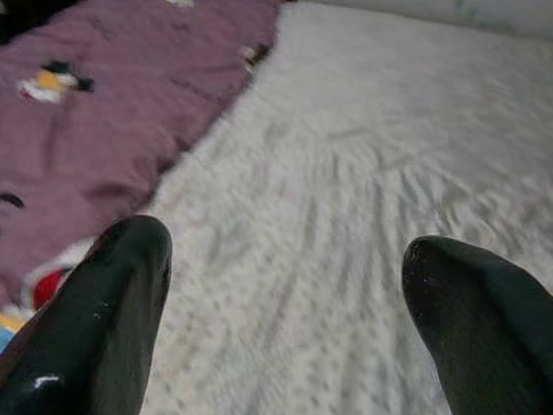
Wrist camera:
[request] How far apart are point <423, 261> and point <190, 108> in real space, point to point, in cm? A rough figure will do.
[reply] Approximately 63 cm.
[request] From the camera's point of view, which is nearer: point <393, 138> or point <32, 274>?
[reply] That's point <32, 274>.
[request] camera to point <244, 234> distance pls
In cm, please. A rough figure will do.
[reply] Approximately 51 cm.
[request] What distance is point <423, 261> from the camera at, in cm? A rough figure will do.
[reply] About 10 cm.
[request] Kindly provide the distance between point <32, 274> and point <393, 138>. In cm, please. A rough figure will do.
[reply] It comes to 53 cm.
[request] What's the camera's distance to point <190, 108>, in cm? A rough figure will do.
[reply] Estimated at 69 cm.
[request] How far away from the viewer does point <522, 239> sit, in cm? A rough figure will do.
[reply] Roughly 56 cm from the viewpoint.
